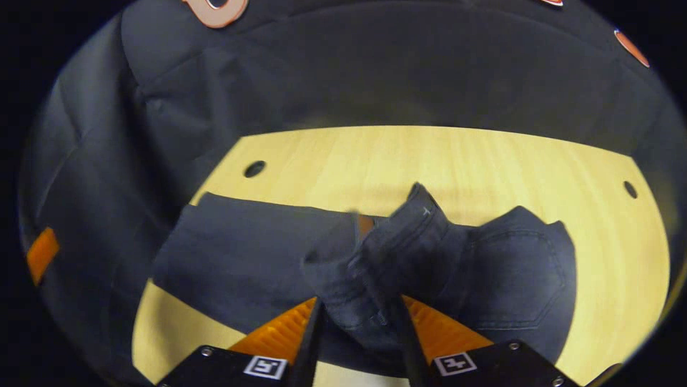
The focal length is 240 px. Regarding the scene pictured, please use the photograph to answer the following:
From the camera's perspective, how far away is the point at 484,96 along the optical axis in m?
0.331

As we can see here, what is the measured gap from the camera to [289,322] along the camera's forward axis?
100 mm

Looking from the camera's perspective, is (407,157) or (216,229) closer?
(216,229)

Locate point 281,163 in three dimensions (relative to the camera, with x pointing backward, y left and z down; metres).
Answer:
(-0.474, 0.133, -0.074)

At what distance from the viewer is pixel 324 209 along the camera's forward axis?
35.7cm

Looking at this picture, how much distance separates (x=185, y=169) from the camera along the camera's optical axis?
1.962 feet

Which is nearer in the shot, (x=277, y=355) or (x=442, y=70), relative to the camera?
(x=277, y=355)

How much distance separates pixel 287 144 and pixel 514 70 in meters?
0.513

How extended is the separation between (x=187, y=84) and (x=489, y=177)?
0.724m

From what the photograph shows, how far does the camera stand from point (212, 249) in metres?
0.318

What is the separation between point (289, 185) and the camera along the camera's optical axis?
415 mm

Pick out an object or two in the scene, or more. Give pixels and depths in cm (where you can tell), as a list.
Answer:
- denim (408, 243)
- jeans (236, 265): 28.9 cm
- pale wooden table (452, 157): 37.8 cm

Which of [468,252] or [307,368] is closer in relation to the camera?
[307,368]

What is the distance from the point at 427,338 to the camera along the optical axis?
7.8cm

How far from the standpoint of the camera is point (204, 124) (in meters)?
0.536

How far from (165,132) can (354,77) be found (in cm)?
54.4

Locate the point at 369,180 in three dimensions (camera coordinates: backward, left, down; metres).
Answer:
(-0.382, -0.044, -0.025)

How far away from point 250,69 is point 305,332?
53.0 centimetres
